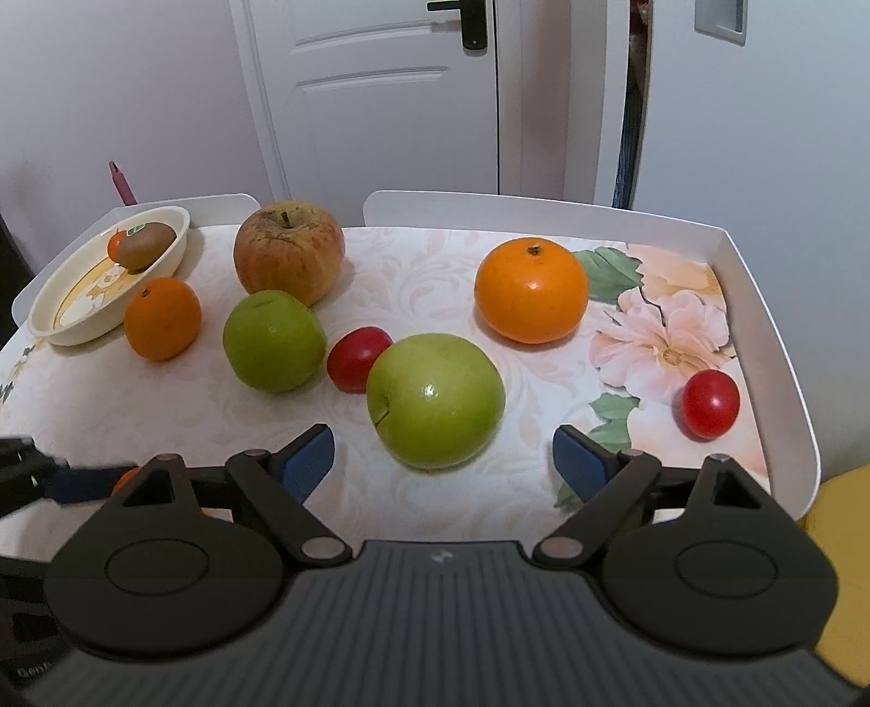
In a frame centered on the kiwi with image x pointing right, is the x coordinate of the big orange @ column 530, row 285 negative or positive? Positive.
After the wrist spins the camera half a turn around its viewing axis, where would the kiwi be relative to the red tomato @ column 711, row 396: left or right? Right.
With two side-by-side cameras at this spot, which would have the smaller pixel offset between views: the kiwi or the big orange @ column 530, row 285? The kiwi.
If you slide a card upward over the picture from the bottom, which of the red tomato @ column 711, row 396 or the kiwi disappears sooner? The red tomato.
Sorting objects by depth in ascending order, with depth measured from the camera, which comes last, the green apple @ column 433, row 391 or the kiwi? The kiwi.
Trimming a strip off just one side edge, which side, right or left, would you crop to cut out the big orange @ column 530, row 285 but keep the red tomato @ column 711, row 396? Left.
